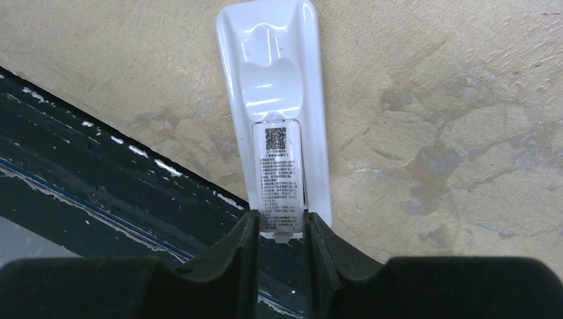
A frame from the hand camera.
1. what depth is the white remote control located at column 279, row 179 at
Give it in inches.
The camera is 5.5 in from the white remote control located at column 279, row 179.
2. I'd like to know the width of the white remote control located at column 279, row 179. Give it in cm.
That'd be about 2.3 cm.
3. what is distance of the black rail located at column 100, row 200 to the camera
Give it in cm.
The camera is 20.1 cm from the black rail located at column 100, row 200.
